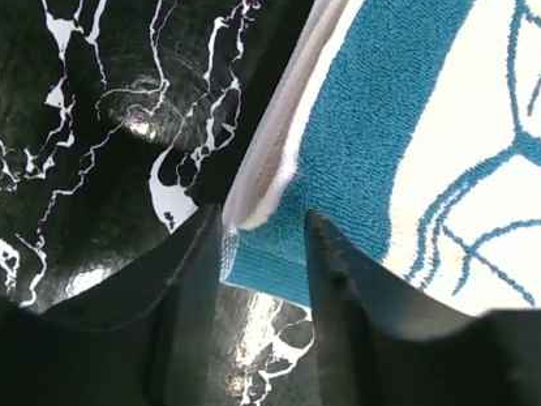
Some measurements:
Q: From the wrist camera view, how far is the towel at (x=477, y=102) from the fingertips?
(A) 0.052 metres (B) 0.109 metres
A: B
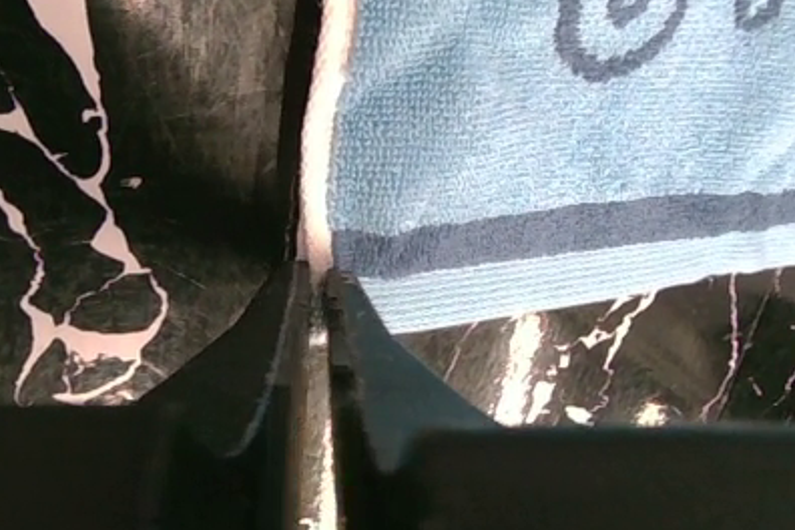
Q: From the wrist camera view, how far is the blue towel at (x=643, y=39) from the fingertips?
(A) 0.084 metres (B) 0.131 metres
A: A
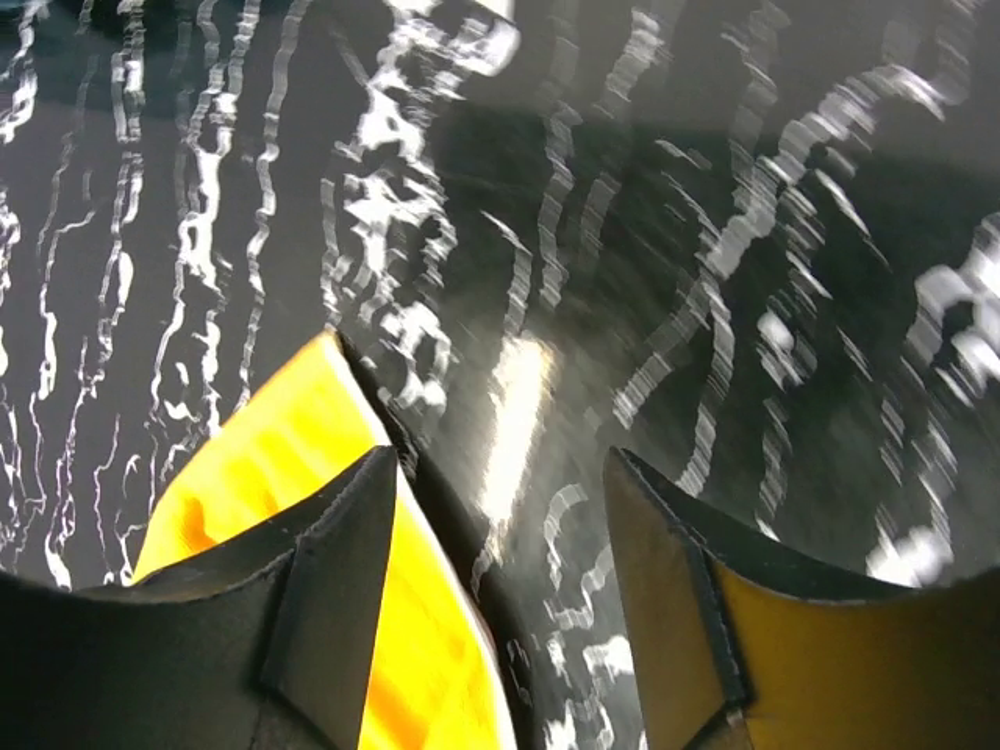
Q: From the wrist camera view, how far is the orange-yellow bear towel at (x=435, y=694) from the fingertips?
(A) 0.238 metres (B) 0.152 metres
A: B
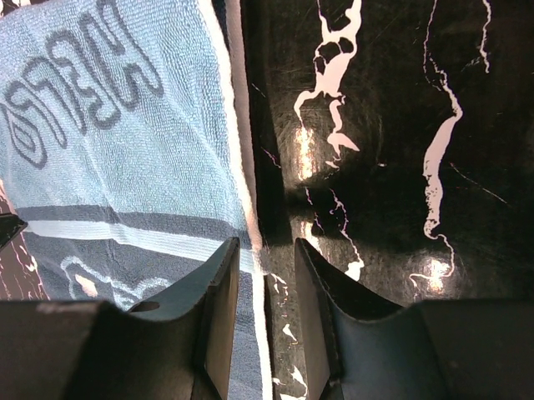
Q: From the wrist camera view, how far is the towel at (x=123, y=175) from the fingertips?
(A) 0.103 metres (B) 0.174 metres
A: A
